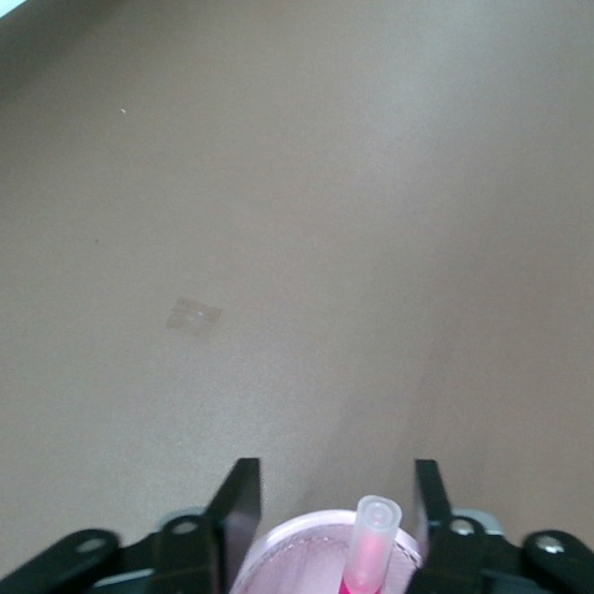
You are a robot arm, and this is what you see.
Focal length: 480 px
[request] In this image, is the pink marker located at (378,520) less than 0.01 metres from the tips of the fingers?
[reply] no
